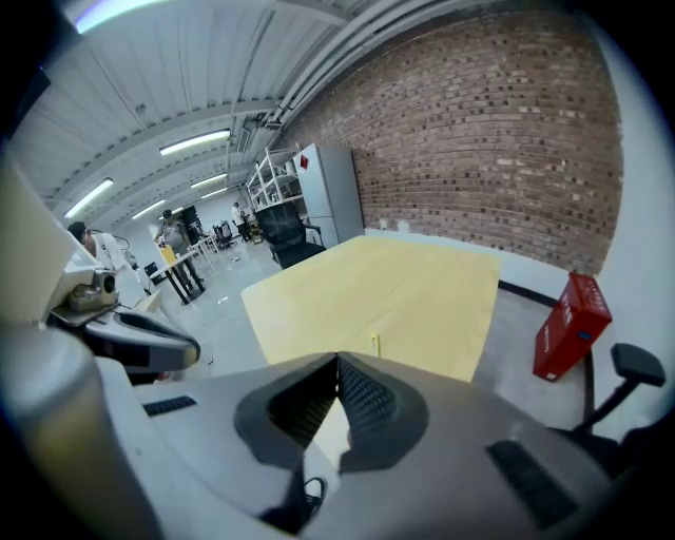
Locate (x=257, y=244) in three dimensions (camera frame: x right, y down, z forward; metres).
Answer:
(-2.402, -0.845, 4.379)

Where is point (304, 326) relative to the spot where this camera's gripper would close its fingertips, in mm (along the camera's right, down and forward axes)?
(-60, 51, 188)

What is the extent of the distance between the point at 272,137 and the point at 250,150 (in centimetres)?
90.5

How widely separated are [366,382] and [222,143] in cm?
461.3

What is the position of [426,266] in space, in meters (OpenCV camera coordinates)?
(0.233, -0.017, 0.394)

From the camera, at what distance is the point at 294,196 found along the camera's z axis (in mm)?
2688

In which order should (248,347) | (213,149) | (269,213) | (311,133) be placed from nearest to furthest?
1. (248,347)
2. (269,213)
3. (311,133)
4. (213,149)

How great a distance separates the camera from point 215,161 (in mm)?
3037

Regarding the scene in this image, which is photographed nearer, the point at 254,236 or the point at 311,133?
the point at 311,133

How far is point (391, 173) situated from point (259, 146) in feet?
11.421

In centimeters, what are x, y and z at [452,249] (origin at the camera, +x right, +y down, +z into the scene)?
(36.5, -7.5, 44.6)

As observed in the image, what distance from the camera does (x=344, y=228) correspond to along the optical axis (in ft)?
6.266

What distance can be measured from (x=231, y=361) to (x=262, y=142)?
4233mm

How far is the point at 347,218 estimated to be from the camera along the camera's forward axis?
1.909 metres

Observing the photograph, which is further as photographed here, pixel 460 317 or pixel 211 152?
pixel 211 152

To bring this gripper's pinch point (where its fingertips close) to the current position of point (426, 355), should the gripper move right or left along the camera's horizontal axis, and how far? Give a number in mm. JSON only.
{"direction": "right", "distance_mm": 128}

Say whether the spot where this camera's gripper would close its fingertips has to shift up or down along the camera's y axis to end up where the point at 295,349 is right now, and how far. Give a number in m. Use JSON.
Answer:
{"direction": "down", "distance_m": 0.076}

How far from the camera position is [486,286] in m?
0.271

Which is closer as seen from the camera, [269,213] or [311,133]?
[269,213]

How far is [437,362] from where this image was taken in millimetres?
177

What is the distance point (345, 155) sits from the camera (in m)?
1.646

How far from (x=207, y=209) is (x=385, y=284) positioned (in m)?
5.994

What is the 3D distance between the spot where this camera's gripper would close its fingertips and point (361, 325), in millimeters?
173

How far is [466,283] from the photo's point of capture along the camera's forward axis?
0.296 meters

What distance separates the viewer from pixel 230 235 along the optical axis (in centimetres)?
478.7

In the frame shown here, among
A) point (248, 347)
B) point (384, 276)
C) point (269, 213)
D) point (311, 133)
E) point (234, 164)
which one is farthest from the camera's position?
point (234, 164)

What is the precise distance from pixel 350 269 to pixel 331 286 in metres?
0.091
